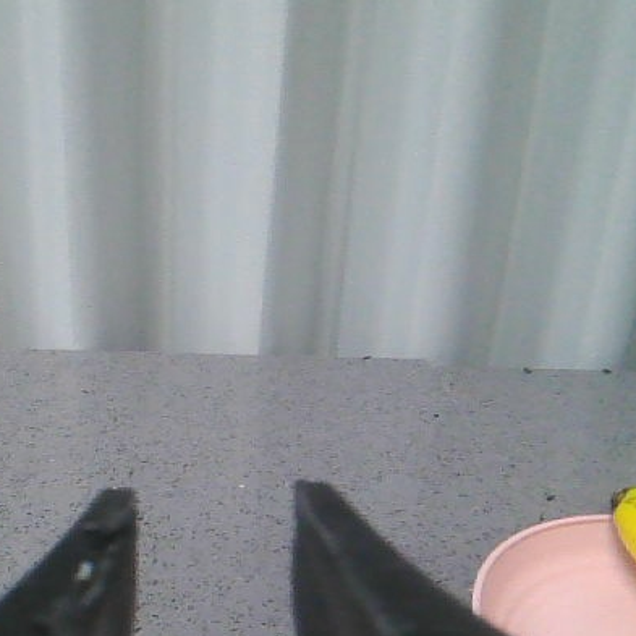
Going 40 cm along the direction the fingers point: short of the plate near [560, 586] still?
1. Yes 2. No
2. No
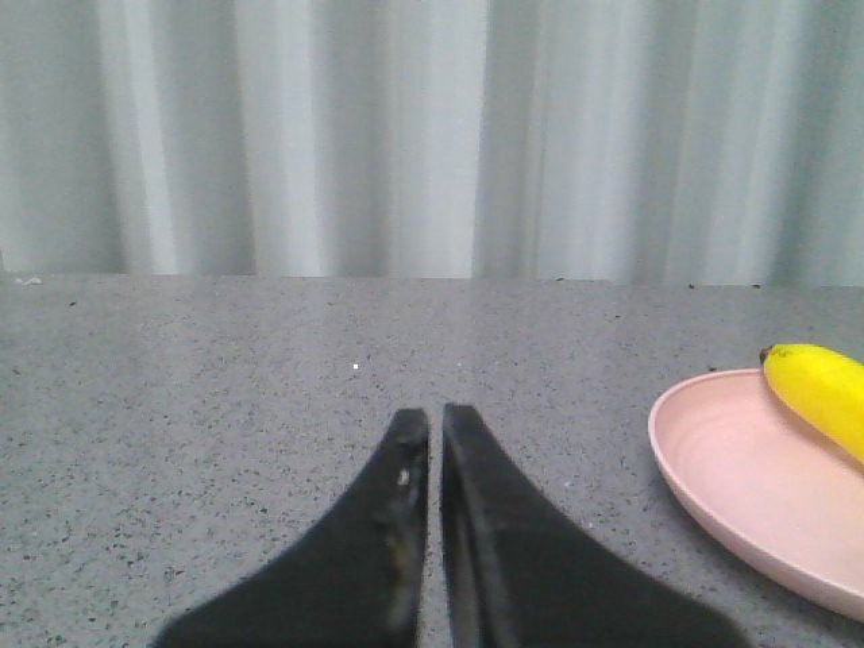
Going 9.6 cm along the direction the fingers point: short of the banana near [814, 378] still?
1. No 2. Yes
2. Yes
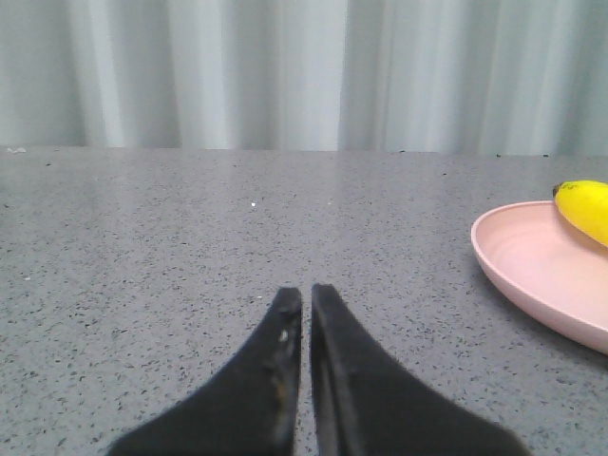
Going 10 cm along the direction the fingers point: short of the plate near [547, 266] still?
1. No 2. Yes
2. Yes
